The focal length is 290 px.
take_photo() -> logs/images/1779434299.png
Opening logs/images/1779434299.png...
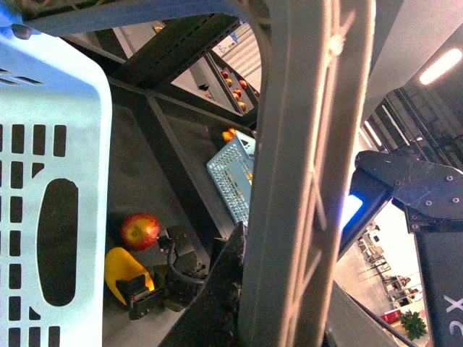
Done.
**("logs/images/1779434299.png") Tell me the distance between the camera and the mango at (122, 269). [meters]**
0.506

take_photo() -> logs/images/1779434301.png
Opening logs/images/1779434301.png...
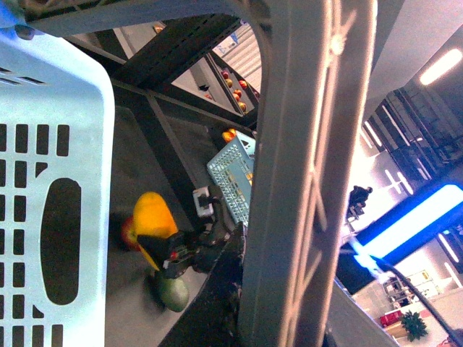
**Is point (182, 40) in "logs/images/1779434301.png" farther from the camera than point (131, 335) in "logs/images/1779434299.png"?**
Yes

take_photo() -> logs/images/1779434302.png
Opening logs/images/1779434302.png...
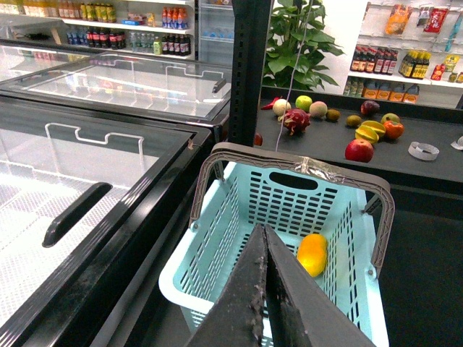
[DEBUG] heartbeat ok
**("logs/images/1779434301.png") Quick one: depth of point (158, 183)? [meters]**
0.763

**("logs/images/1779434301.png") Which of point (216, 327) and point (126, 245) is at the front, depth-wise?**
point (216, 327)

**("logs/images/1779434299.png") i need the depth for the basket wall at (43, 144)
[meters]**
0.222

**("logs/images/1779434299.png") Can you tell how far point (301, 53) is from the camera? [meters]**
0.053

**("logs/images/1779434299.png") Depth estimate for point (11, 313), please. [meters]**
0.227

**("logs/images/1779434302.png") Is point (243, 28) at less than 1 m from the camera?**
Yes

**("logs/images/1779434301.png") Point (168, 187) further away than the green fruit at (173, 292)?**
Yes

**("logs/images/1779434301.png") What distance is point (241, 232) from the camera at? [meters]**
0.092

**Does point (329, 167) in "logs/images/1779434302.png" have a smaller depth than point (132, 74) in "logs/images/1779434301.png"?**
Yes

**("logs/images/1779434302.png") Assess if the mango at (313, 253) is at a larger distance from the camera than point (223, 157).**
Yes

